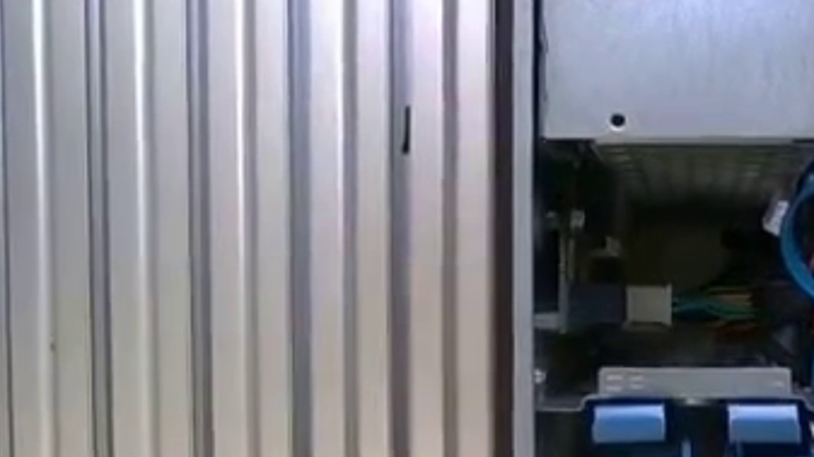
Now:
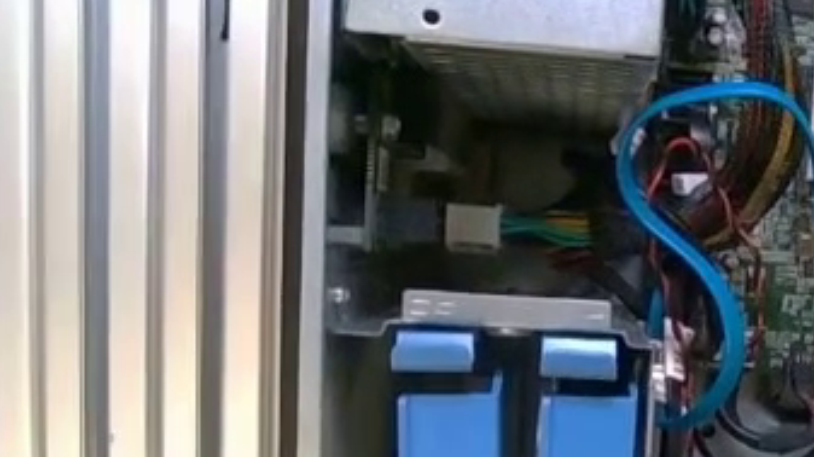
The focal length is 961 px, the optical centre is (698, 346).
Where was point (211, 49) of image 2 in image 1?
[395, 161]
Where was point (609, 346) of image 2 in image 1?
[791, 411]
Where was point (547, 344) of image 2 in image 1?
[732, 411]
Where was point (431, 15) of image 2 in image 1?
[617, 119]
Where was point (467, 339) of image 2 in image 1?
[659, 411]
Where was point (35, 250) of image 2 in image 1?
[250, 353]
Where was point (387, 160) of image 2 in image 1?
[574, 251]
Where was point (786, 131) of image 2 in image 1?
out of view
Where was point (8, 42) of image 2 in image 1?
[227, 173]
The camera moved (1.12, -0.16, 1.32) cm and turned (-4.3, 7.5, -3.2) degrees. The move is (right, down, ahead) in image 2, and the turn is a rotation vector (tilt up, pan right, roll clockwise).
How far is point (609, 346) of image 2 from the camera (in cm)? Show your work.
Same point in image 1: (791, 411)
Lens distortion: small
Without the rotation = (791, 411) rotated by (4.3, -7.5, 3.2) degrees = (663, 340)
Shift in x = 663 - 609 = 54 px
Pixels from centre = 663 - 698 = -35 px
Depth = (focal length × move right - pixels from centre × move ahead) / shift = (961 × 1.12 - (-35) × 1.32) / 54 = (1076.32 - (-46.2)) / 54 = 1122.52 / 54 = 20.8 cm
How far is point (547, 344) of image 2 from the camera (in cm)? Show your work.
Same point in image 1: (732, 411)
Lens distortion: small
Without the rotation = (732, 411) rotated by (4.3, -7.5, 3.2) degrees = (604, 337)
Shift in x = 604 - 547 = 57 px
Pixels from centre = 604 - 698 = -94 px
Depth = (focal length × move right - pixels from centre × move ahead) / shift = (961 × 1.12 - (-94) × 1.32) / 57 = (1076.32 - (-124.08)) / 57 = 1200.4 / 57 = 21.1 cm
